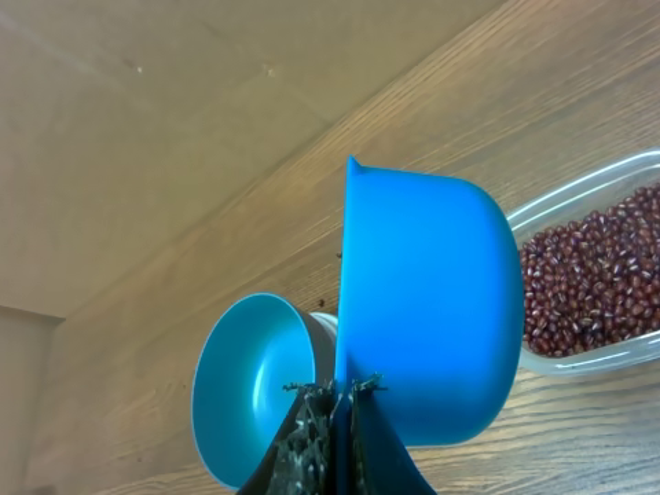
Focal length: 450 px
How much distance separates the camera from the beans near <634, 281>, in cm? Estimated at 27.0 centimeters.
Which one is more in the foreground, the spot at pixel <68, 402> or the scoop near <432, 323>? The nearer one is the scoop near <432, 323>.
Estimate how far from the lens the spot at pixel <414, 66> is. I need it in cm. Depth: 52.8 centimeters.
